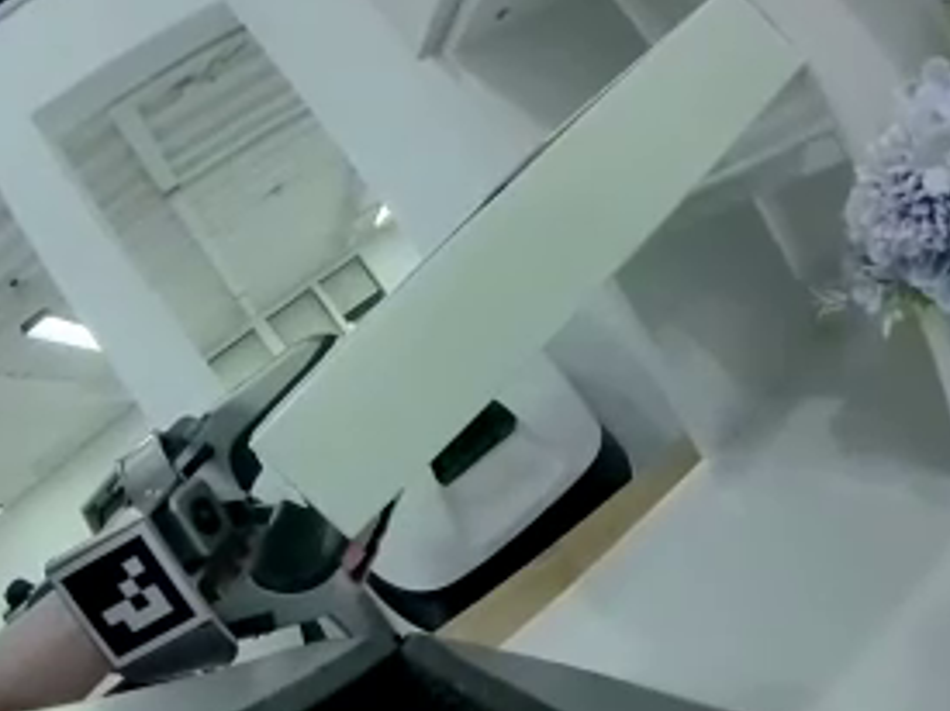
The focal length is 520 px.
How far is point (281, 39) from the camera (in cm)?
135.8
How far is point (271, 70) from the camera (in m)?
2.501
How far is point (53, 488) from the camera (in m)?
4.276
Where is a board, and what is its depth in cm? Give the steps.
Position in the image: (540, 229)
Endpoints: (480, 207), (580, 307)
Apparent span = sqrt((580 - 480)^2 + (307 - 207)^2) = 141 px
Physical span ≈ 5.9 cm
Distance = focal length * physical span / apparent span = 520 * 5.9 / 141 = 21.8 cm
